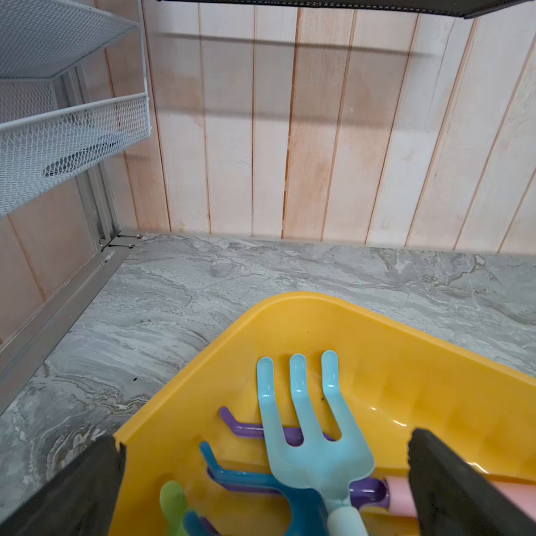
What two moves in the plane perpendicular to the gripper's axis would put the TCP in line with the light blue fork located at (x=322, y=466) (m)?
0.035 m to the right; 0.089 m down

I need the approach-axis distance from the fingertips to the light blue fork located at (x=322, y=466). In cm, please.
~4.9 cm

